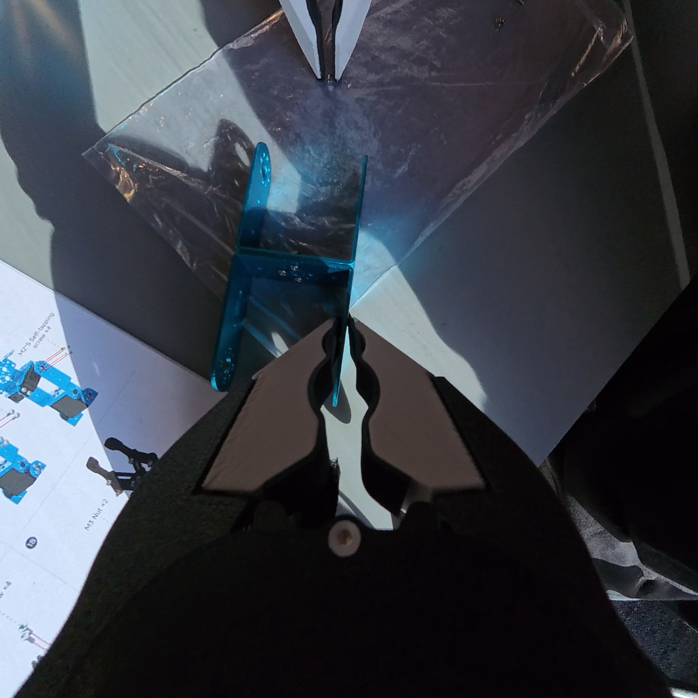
(1) Are the camera and the spot at pixel column 3, row 91 more than 20 inches apart? Write 1 for yes and 0 for no.
Solution: 0
(2) Depth to the spot at pixel column 142, row 177, please. Report lengths in inches. Use a full sentence.
Solution: The camera sees the spot at pixel column 142, row 177 at a depth of 6.7 inches.
(3) What's the z-distance of the spot at pixel column 528, row 17 from the camera in inches? Use a full sentence.
Solution: Looking through the camera, the spot at pixel column 528, row 17 is about 7.5 inches away.
(4) Checking: how far is the spot at pixel column 342, row 98 from my camera right now in inches? Use a full sentence.
Solution: The camera is separated from the spot at pixel column 342, row 98 by 7.1 inches.
(5) What's the extra depth of the spot at pixel column 68, row 313 beyond the spot at pixel column 398, row 476 in inches? Use a full sentence.
Solution: Subtracting the depth of the spot at pixel column 398, row 476 from that of the spot at pixel column 68, row 313 gives 3.5 inches.
(6) distance from camera to the spot at pixel column 42, row 337 in inches? Use a full sentence.
Solution: The z-distance from the camera to the spot at pixel column 42, row 337 is 6.0 inches.
(7) Please give distance of the spot at pixel column 42, row 337 from the spot at pixel column 342, row 98. Report lengths in inches. Use a full sentence.
Solution: Between the spot at pixel column 42, row 337 and the spot at pixel column 342, row 98, the distance is 8.5 inches.
